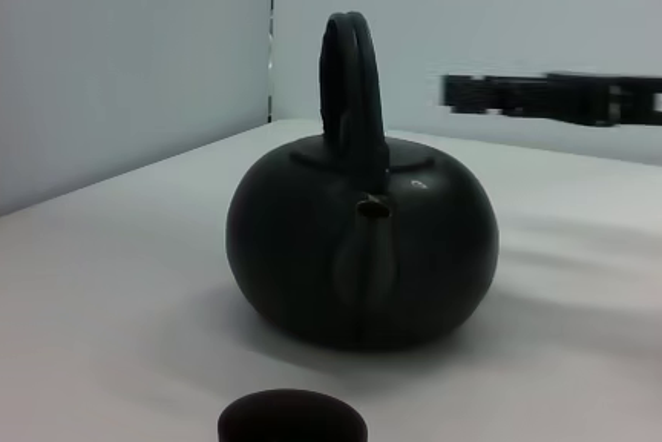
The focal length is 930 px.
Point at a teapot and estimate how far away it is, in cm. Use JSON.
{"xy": [363, 244], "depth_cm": 40.4}
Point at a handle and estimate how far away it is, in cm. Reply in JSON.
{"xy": [353, 85], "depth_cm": 41.2}
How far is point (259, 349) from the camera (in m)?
0.45
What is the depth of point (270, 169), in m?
0.45
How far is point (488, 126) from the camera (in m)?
0.90
